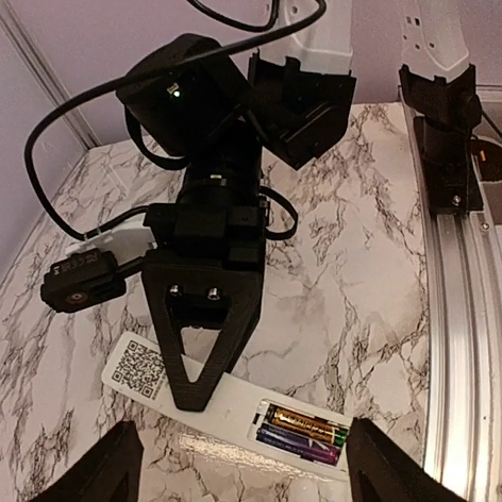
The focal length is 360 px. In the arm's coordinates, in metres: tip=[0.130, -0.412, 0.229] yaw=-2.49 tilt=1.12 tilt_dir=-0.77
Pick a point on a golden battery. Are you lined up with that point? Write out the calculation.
Golden battery: at (298, 422)
Where the gripper would land, going straight down: (299, 463)
Gap right in the picture ≈ 0.001 m
Gap up in the picture ≈ 0.022 m
Picture right, in the arm's axes = (cos(yaw), sin(yaw)) = (cos(-2.49), sin(-2.49)) = (-0.795, -0.606)
Picture up, in the arm's axes = (-sin(yaw), cos(yaw)) = (0.606, -0.795)
Move = gap right × picture right + gap up × picture up = 0.001 × (-0.795, -0.606) + 0.022 × (0.606, -0.795) = (0.013, -0.018) m
Goal = tip + move = (0.130, -0.412) + (0.013, -0.018) = (0.143, -0.430) m
Length of the move = √(0.013² + (-0.018)²) = 0.022 m
Lined up (within 0.02 m)? 0.022 ≥ 0.02, so no
